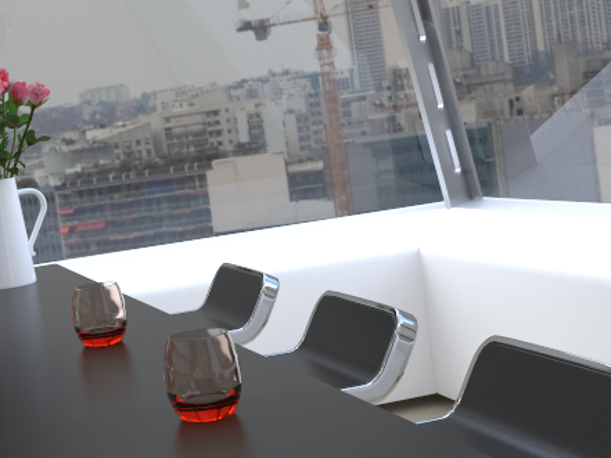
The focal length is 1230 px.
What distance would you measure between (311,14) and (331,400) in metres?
3.56

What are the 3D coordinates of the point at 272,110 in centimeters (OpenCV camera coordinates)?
(-14, -49, 503)

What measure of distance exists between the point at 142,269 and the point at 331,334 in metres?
2.38

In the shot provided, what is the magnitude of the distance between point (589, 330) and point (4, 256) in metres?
1.77

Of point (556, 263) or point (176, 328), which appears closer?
point (176, 328)

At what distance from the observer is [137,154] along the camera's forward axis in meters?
4.87

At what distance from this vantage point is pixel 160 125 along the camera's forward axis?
4.86 metres

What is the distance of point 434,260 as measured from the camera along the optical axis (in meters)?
4.76

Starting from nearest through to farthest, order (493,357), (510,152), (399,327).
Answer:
(493,357) < (399,327) < (510,152)

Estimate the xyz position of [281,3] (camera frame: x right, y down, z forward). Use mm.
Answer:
(-93, -901, 4894)

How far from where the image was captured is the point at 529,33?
14.8ft

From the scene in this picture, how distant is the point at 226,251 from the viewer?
483 centimetres

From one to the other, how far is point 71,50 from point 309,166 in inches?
45.2

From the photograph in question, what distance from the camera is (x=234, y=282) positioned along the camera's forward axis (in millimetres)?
3035

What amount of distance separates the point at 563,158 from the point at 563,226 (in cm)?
46

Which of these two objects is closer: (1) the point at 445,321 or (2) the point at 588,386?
(2) the point at 588,386

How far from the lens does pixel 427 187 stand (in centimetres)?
543

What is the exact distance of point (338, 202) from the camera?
5290 millimetres

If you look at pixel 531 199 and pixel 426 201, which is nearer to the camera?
pixel 531 199

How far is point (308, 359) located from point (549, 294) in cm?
177

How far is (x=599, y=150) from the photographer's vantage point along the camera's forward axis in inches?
176

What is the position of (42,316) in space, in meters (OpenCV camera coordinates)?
(-0.56, 0.19, 2.59)

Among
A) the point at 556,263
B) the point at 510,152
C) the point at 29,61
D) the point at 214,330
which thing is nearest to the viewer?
the point at 214,330
